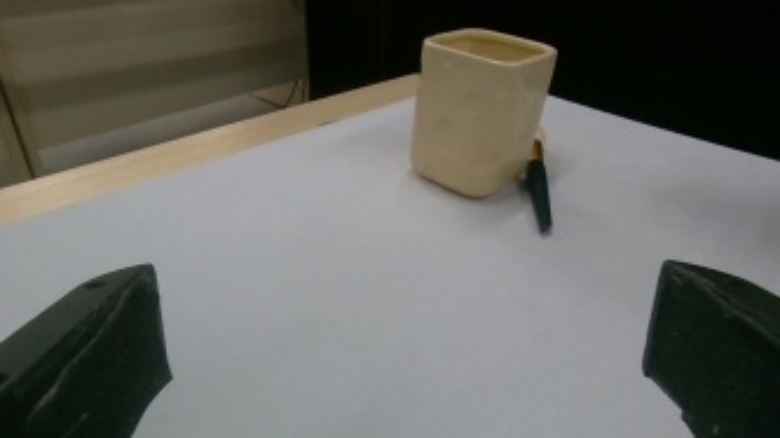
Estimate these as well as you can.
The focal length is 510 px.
estimated width of the cup (inches)	4
the cup depth (inches)	14
